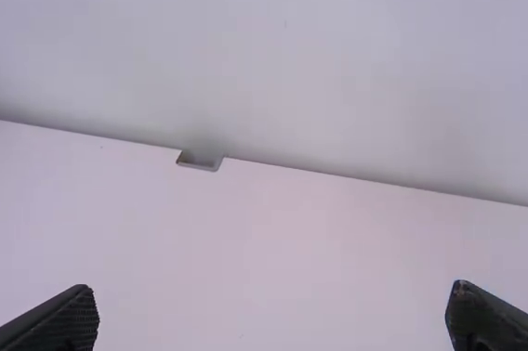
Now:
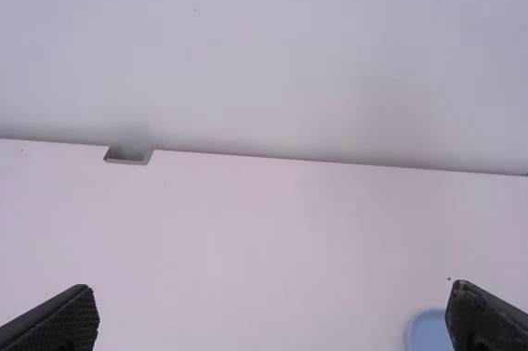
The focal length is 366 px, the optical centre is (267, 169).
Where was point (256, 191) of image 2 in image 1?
[324, 209]
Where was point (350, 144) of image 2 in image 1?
[423, 169]
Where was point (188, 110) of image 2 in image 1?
[263, 121]
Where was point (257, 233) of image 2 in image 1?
[324, 251]
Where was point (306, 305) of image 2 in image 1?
[373, 332]
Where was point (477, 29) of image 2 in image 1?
out of view
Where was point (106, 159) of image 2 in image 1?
[178, 162]
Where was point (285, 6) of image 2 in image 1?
[378, 27]
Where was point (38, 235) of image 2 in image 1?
[114, 229]
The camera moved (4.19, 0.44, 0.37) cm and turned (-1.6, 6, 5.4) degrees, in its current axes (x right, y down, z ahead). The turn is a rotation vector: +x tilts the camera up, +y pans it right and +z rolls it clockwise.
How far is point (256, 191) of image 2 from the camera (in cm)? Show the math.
In image 1: (324, 209)
Lens distortion: small
Corrected for the turn = (324, 209) rotated by (1.6, -6, -5.4) degrees = (288, 195)
Parallax in x = 288 - 256 = 32 px
Pixels from centre = 288 - 267 = 21 px
Depth = (focal length × move right - pixels from centre × move ahead) / parallax = (366 × 4.19 - 21 × 0.37) / 32 = (1533.54 - 7.77) / 32 = 1525.77 / 32 = 47.7 cm
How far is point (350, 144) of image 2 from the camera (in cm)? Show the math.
In image 1: (423, 169)
Lens distortion: small
Corrected for the turn = (423, 169) rotated by (1.6, -6, -5.4) degrees = (379, 147)
Parallax in x = 379 - 350 = 29 px
Pixels from centre = 379 - 267 = 112 px
Depth = (focal length × move right - pixels from centre × move ahead) / parallax = (366 × 4.19 - 112 × 0.37) / 29 = (1533.54 - 41.44) / 29 = 1492.1 / 29 = 51.5 cm
